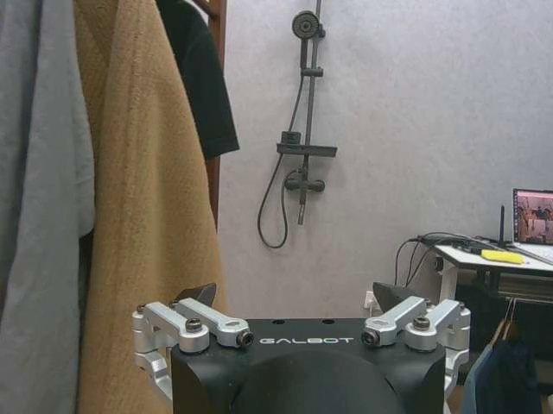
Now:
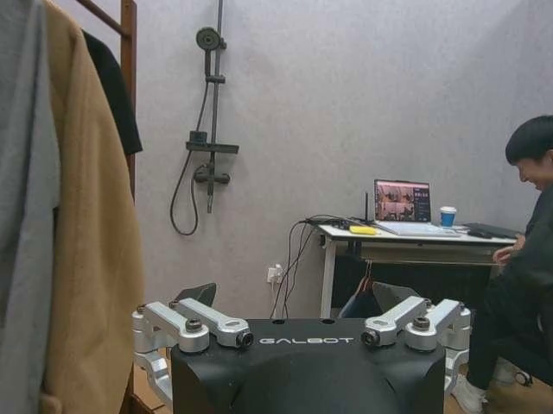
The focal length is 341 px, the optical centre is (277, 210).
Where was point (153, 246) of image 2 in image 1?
[238, 258]
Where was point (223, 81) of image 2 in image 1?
[320, 74]
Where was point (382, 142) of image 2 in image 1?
[522, 141]
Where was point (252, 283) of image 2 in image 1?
[346, 307]
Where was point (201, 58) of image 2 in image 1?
[297, 49]
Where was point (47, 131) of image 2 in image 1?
[47, 100]
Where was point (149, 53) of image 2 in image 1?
[241, 48]
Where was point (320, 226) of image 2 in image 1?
[438, 247]
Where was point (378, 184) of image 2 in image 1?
[519, 194]
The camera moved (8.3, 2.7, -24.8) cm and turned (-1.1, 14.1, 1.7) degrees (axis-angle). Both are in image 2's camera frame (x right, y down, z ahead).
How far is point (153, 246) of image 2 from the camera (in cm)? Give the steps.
Same point in image 1: (238, 258)
Lens distortion: small
Without the rotation = (238, 258) rotated by (1.1, -14.1, -1.7) degrees = (150, 257)
Disparity in y = 257 - 246 = 11 px
Pixels from centre = 257 - 210 = 47 px
Depth = (focal length · move down - pixels from centre · move ahead) / disparity = (341 · 2.7 - 47 · (-24.8)) / 11 = (920.7 - (-1165.6)) / 11 = 2086.3 / 11 = 189.7 cm
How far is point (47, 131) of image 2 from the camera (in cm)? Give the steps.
Same point in image 1: (47, 100)
Lens distortion: small
Without the rotation = (47, 100) rotated by (1.1, -14.1, -1.7) degrees = (-110, 75)
Disparity in x = -110 - 47 = -157 px
Pixels from centre = -110 - 277 = -387 px
Depth = (focal length · move right - pixels from centre · move ahead) / disparity = (341 · 8.3 - (-387) · (-24.8)) / (-157) = (2830.3 - 9597.6) / (-157) = -6767.3 / (-157) = 43.1 cm
